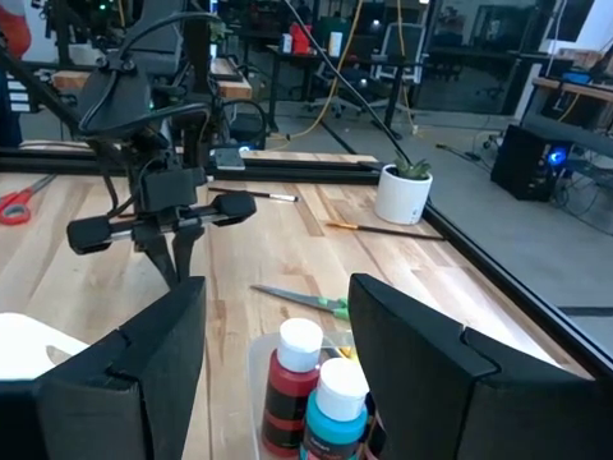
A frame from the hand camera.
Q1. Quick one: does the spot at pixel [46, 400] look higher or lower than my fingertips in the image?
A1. In the image, the spot at pixel [46, 400] appears lower than the fingertips.

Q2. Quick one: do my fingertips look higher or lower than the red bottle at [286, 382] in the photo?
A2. In the photo, the fingertips appear higher than the red bottle at [286, 382].

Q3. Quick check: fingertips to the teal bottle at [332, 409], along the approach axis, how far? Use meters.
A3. Approx. 0.083 m.

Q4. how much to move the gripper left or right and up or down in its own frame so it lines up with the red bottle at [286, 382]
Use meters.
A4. To center the red bottle at [286, 382] on the tool axis, the gripper moves 0.013 m right and 0.120 m down.

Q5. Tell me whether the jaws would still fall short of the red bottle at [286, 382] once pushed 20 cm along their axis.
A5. no

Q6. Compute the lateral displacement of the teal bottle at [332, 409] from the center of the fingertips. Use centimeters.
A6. 3.6 cm right to line up with the teal bottle at [332, 409].

